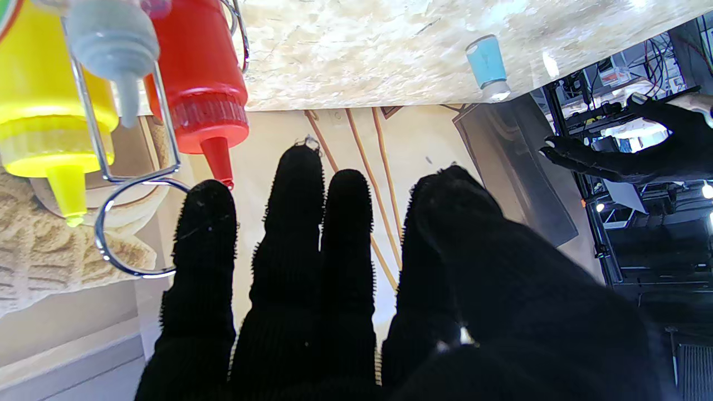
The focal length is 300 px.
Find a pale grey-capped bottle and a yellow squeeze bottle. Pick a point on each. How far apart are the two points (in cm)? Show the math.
Pale grey-capped bottle: at (114, 44), depth ~ 7.8 cm
Yellow squeeze bottle: at (50, 94), depth ~ 11.4 cm
Difference across the image ~ 5.2 cm
Depth difference = 11.4 - 7.8 = 3.6 cm
Total distance = sqrt(difference across the image**2 + depth difference**2) = sqrt(5.2**2 + 3.6**2) = 6.3 cm
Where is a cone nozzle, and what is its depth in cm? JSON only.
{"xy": [200, 83], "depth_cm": 13.6}
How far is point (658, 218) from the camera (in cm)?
331.4
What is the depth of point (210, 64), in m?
0.14
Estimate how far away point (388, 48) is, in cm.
39.9
